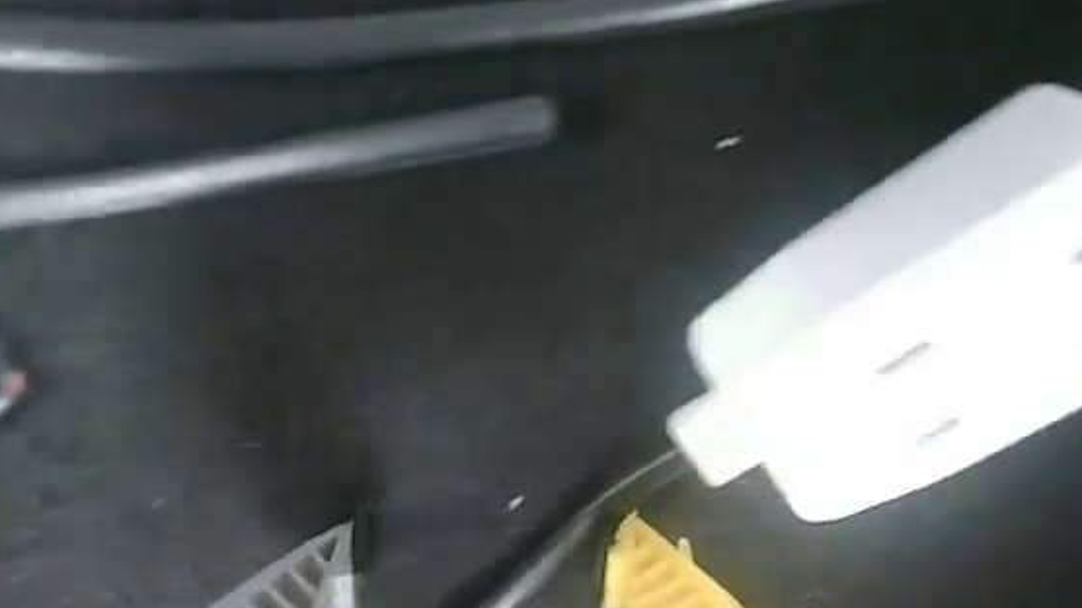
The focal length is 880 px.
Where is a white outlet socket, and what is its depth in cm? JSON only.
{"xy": [919, 369], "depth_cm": 10.3}
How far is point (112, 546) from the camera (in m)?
0.133
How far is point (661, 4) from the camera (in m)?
0.099
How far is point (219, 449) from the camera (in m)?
0.126
